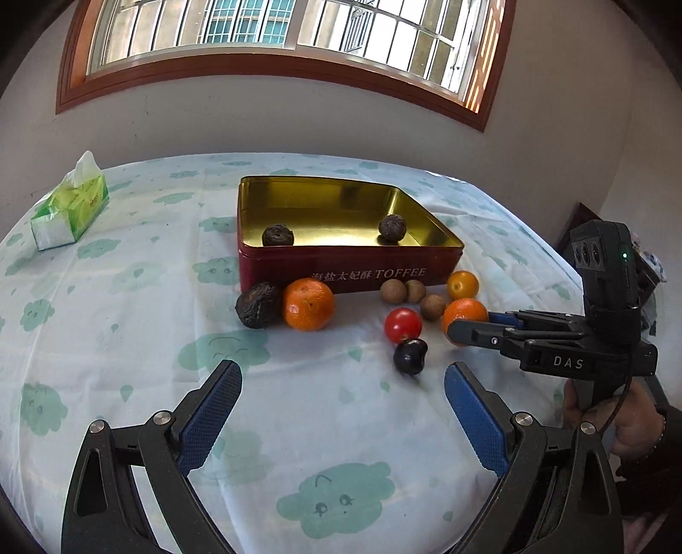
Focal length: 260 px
(1) More than 2 inches wide: is that true of the small orange located at column 309, row 304?
Solution: No
